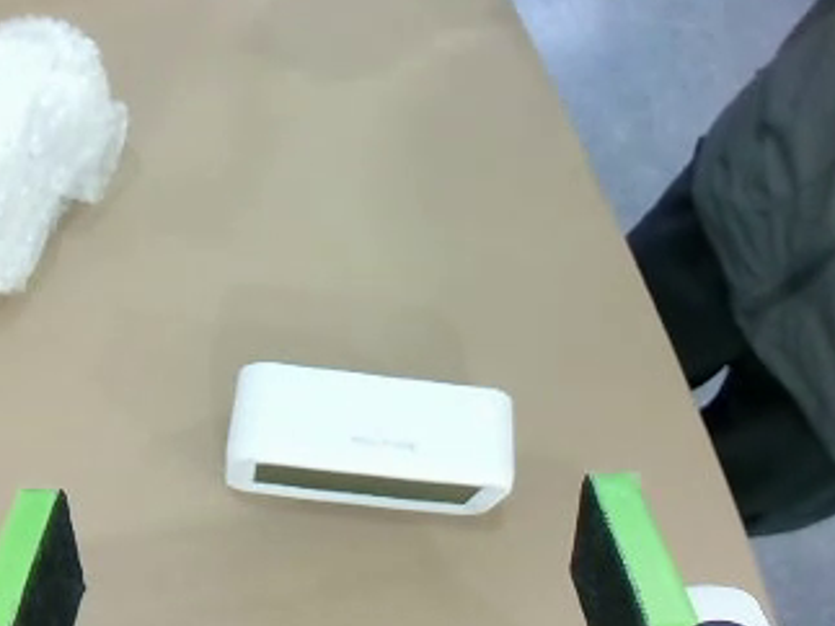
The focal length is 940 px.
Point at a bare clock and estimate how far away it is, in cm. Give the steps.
Position in the image: (368, 438)
Opposite edges: (231, 424), (514, 456)
Apparent size = √((514 − 231)² + (456 − 424)²) = 285 px
True size ≈ 13.3 cm
Distance from the camera = focal length × true size ÷ apparent size = 940 × 13.3 ÷ 285 = 43.9 cm
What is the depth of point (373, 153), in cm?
58.6
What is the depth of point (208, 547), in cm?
46.1
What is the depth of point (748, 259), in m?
0.635
